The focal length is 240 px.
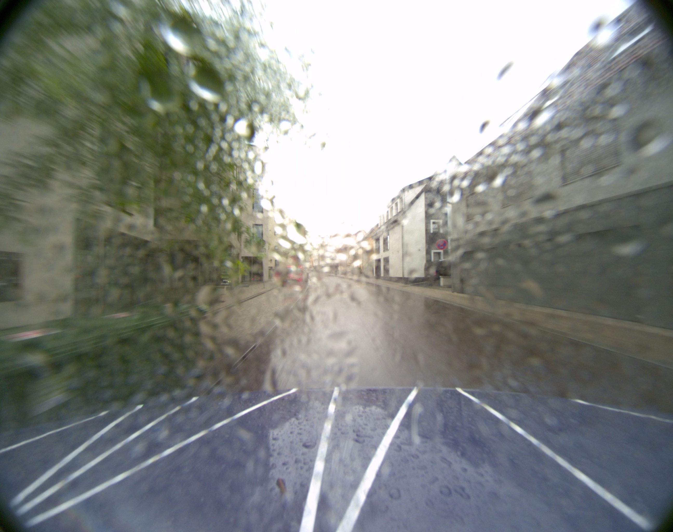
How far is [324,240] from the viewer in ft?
255

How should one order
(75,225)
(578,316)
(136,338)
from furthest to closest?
(578,316) > (75,225) > (136,338)

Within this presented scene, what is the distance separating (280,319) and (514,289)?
8929 mm

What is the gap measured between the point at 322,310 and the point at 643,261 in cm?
875

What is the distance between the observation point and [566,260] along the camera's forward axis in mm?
7207

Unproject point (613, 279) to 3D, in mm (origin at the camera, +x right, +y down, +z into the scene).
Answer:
(7091, 275, 6078)

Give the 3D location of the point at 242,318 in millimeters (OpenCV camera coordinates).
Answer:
(-3191, 1683, 7940)

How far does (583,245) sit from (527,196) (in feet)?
8.76

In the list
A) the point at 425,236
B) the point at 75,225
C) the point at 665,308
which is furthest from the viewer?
the point at 425,236

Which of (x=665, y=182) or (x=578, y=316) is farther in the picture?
(x=578, y=316)

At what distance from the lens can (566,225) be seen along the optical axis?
7.03m

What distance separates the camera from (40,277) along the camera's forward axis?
16.8ft

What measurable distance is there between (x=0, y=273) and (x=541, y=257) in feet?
44.5

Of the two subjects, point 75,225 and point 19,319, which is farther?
point 19,319

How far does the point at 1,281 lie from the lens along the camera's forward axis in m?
4.31

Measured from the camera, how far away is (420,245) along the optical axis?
20772mm

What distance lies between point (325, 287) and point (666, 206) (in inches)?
668

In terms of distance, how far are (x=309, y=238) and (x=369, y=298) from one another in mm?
14957

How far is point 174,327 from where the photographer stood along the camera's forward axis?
264 centimetres

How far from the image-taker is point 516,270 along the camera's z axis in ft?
29.8

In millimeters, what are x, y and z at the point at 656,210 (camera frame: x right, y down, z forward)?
(6947, -1276, 5146)

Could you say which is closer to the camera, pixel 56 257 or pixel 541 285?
pixel 56 257

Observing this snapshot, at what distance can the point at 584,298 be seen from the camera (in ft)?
22.0
